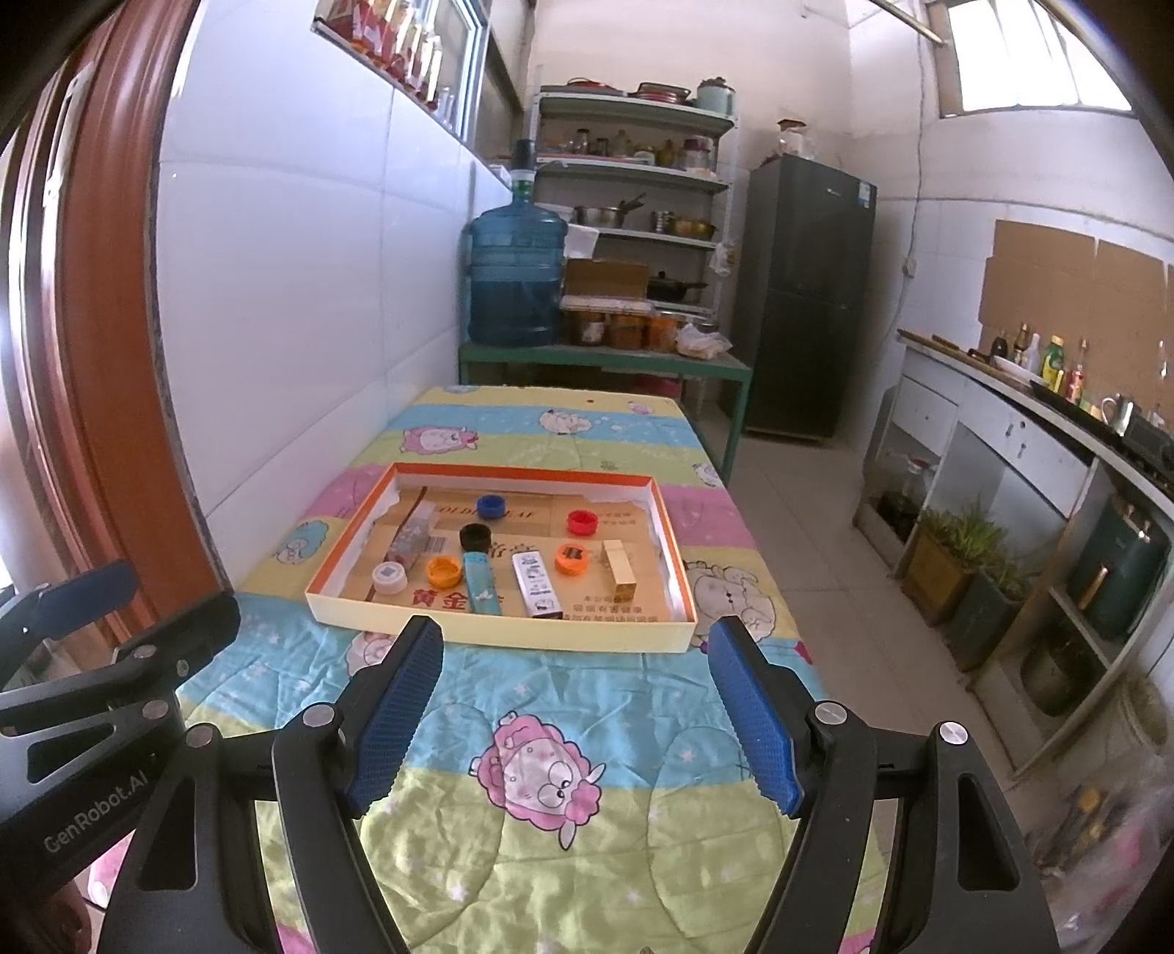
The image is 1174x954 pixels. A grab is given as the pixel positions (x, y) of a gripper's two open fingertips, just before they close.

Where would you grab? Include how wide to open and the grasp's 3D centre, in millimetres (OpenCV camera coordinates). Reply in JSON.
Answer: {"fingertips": [[554, 542], [589, 591]], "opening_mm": 74, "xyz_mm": [-8, 56, 406]}

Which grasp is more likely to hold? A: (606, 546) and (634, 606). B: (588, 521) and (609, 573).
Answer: A

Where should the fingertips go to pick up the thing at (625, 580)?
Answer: [[594, 575], [637, 573]]

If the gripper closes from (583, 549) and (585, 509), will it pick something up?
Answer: Yes

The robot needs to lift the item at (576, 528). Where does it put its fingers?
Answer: [[556, 525], [606, 530]]

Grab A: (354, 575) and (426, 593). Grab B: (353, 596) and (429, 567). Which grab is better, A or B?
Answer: A

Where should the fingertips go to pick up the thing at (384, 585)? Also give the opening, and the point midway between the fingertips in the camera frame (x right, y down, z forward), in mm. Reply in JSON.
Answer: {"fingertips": [[356, 575], [426, 593]], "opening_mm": 73, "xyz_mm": [-163, 70, 362]}

